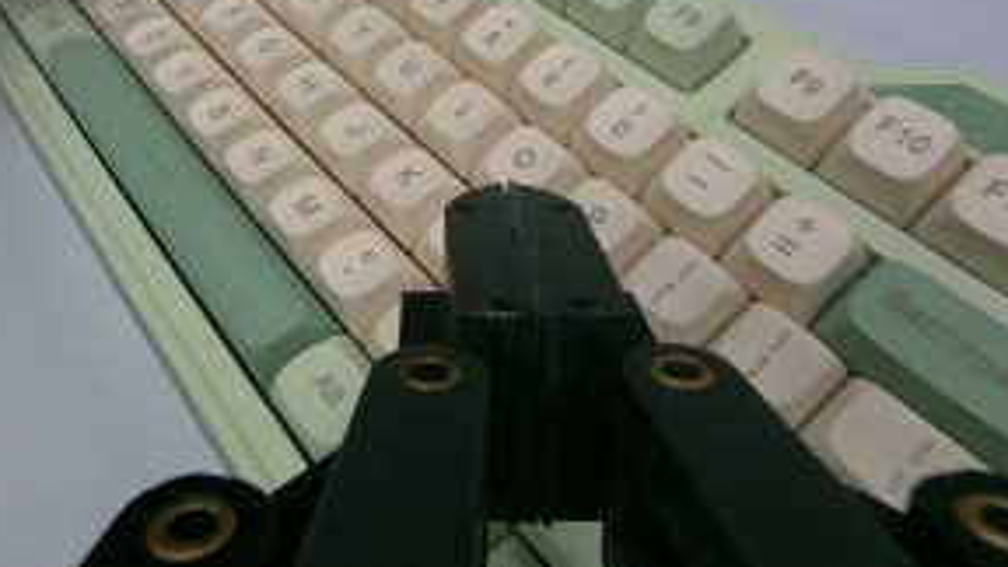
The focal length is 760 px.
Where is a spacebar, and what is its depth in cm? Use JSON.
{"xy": [257, 299], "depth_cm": 14.4}
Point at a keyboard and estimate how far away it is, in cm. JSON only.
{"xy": [334, 36], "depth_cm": 18.1}
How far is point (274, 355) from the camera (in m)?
0.136
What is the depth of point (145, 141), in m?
0.172
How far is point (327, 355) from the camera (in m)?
0.134
